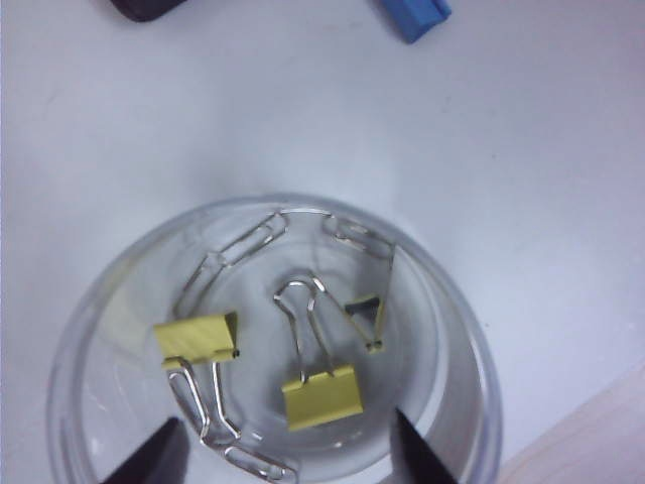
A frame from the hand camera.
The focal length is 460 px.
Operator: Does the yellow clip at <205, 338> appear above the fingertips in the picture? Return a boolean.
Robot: True.
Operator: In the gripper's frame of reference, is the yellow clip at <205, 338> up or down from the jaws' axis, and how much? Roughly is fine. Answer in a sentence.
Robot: The gripper's vertical error to the yellow clip at <205, 338>, expressed in its own frame, is 22 millimeters down.
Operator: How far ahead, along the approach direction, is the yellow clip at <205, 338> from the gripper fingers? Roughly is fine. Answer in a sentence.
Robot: To be level with the yellow clip at <205, 338>, the gripper must still advance 53 millimeters.
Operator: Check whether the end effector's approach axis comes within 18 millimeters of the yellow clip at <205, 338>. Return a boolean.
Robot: False
